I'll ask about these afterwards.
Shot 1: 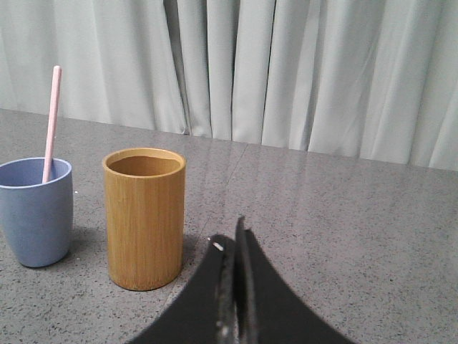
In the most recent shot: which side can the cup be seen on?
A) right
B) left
B
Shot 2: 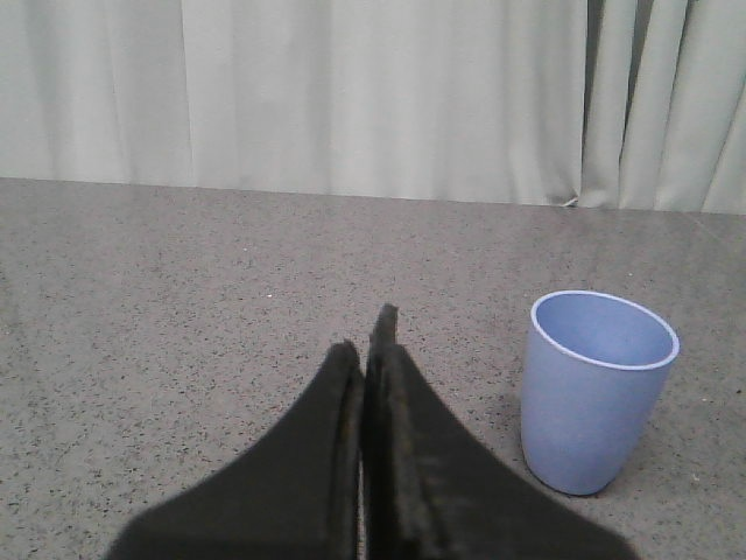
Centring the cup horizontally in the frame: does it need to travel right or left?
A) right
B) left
B
